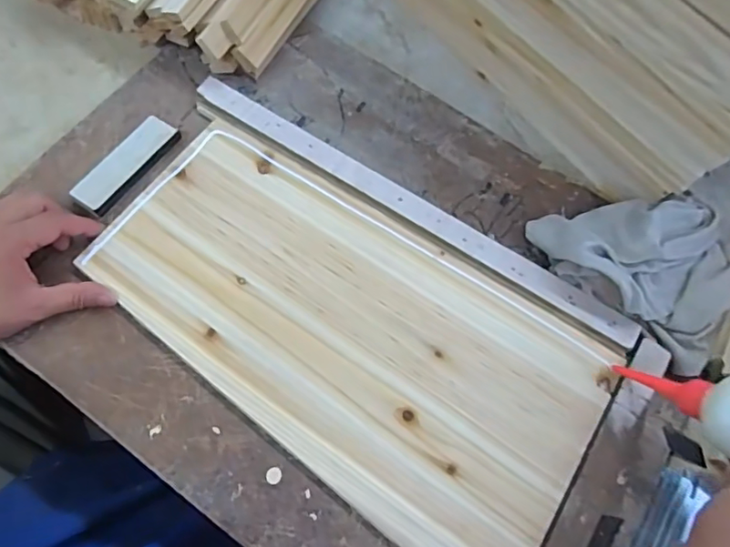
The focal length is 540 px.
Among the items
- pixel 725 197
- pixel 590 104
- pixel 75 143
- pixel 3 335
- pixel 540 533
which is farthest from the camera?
pixel 725 197

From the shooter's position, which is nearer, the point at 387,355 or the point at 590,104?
the point at 387,355

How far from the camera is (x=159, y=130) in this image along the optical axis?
479 millimetres

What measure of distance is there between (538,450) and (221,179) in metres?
0.352

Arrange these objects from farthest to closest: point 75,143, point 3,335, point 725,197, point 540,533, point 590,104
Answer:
point 725,197 → point 590,104 → point 75,143 → point 540,533 → point 3,335

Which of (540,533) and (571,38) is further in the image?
(571,38)

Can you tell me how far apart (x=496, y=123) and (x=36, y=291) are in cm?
47.1

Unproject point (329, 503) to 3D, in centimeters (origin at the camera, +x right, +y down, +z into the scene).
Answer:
(-2.9, 17.5, 41.2)

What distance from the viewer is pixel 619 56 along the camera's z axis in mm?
487

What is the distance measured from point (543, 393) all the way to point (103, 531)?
1.336ft

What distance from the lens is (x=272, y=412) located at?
0.425 meters

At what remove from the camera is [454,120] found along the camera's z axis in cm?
57.1

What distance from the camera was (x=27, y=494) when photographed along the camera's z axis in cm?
46.5

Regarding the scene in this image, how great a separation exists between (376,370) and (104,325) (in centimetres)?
22.9

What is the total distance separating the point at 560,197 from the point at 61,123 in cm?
49.2

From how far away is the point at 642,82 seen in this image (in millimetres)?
487

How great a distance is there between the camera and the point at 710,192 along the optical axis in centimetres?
61.2

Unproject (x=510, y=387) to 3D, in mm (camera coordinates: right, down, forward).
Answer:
(116, 94, 469)

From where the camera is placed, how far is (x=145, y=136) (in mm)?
476

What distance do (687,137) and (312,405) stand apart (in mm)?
381

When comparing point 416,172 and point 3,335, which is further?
point 416,172

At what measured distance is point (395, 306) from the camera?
1.546 feet

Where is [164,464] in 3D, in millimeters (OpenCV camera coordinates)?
(-155, 147, 396)
